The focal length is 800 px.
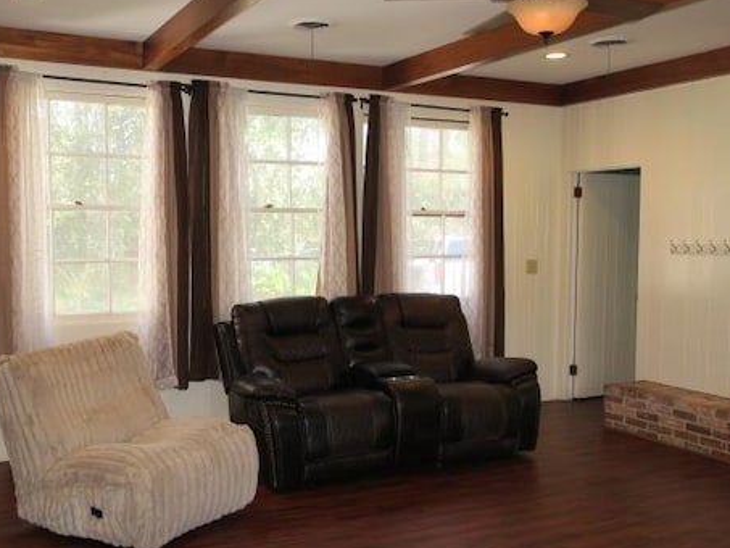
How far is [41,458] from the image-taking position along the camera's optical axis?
352 cm

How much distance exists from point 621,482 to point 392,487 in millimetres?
1293

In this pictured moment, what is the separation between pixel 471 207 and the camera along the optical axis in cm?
622

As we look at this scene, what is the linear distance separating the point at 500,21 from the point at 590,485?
260cm

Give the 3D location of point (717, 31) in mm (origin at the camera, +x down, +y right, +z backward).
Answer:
(-1428, 2073, -4890)

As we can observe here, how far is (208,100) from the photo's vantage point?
5.16 m

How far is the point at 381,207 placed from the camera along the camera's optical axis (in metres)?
5.78

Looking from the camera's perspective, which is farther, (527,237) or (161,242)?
(527,237)

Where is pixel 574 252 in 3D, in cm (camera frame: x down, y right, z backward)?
(-18, 173, -677)

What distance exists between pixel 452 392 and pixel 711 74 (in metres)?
2.76

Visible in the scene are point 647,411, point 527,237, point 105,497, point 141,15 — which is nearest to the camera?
point 105,497

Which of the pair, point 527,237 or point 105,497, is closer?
point 105,497

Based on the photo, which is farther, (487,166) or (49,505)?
(487,166)

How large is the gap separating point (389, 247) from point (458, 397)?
139cm

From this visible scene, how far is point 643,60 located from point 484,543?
3.66 meters

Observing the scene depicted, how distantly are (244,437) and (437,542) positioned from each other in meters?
1.04

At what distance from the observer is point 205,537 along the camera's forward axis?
3.67 m

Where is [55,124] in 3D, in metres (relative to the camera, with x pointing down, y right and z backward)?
(-0.91, -1.89, -4.84)

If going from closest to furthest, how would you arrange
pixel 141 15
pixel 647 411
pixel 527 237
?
1. pixel 141 15
2. pixel 647 411
3. pixel 527 237

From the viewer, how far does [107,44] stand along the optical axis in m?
4.88

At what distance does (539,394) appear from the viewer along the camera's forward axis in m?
5.18

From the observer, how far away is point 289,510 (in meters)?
4.08

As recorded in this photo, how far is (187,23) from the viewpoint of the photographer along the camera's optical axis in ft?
13.6
